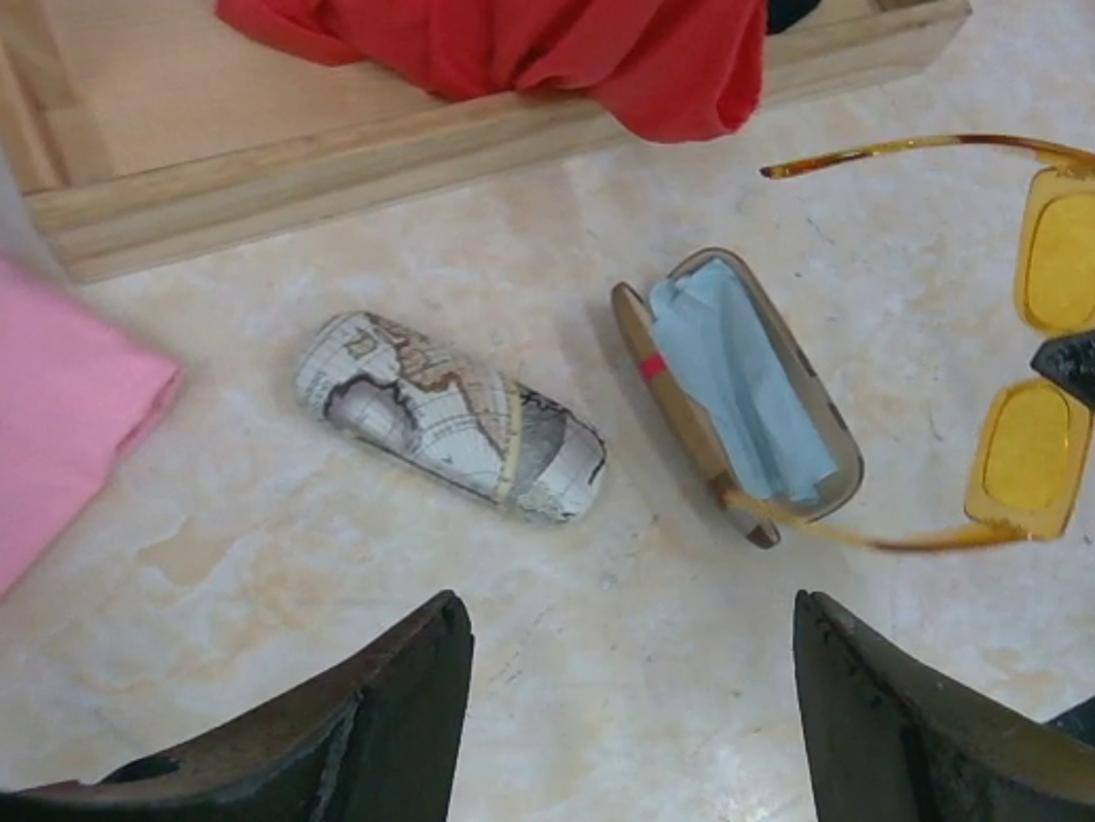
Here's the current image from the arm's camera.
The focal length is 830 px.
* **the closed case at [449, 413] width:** 6.0 centimetres
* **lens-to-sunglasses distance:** 30.6 centimetres
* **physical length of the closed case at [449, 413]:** 15.3 centimetres
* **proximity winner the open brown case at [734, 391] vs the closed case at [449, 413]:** the closed case
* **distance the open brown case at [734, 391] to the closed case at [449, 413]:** 15.8 centimetres
